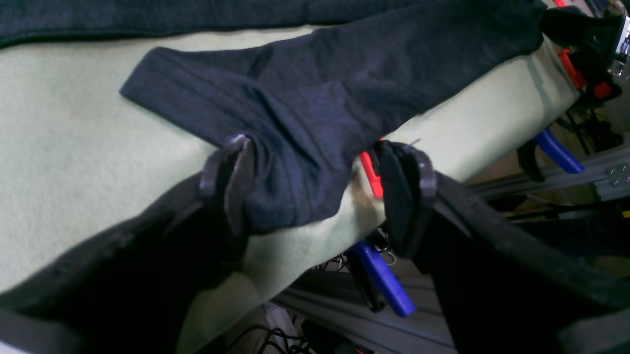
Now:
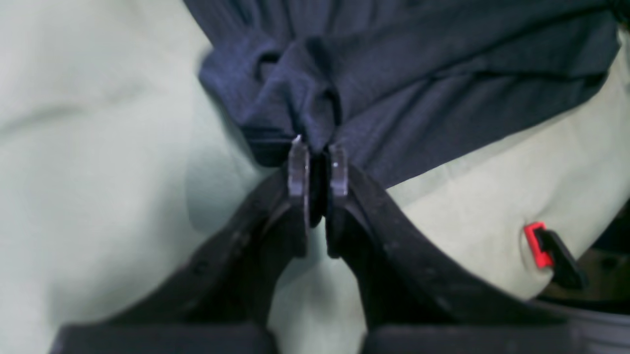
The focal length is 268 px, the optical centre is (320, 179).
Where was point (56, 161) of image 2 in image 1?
out of view
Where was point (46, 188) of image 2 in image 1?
out of view
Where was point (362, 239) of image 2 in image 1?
on the gripper
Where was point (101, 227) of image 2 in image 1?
out of view
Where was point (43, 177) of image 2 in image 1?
out of view
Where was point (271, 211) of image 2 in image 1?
on the gripper
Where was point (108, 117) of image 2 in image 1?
out of view
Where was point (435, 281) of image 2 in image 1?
on the gripper
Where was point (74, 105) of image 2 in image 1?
out of view
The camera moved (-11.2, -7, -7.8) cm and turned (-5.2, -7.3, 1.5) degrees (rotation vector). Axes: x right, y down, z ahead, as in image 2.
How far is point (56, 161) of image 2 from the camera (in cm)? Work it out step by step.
Match in image 1: out of view, so can't triangulate
Estimated depth ≈ 13.0 cm
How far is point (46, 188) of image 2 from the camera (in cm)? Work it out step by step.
Match in image 1: out of view, so can't triangulate
Estimated depth ≈ 12.7 cm
